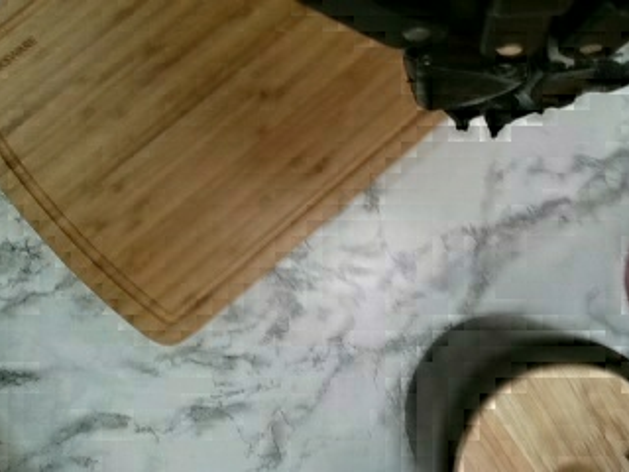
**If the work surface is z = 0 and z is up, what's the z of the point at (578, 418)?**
6.3 inches

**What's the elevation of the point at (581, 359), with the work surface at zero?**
5.9 inches

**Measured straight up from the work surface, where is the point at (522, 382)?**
6.3 inches

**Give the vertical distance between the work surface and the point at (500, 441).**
6.3 inches

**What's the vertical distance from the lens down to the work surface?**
20.1 inches

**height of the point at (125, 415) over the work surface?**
0.0 inches

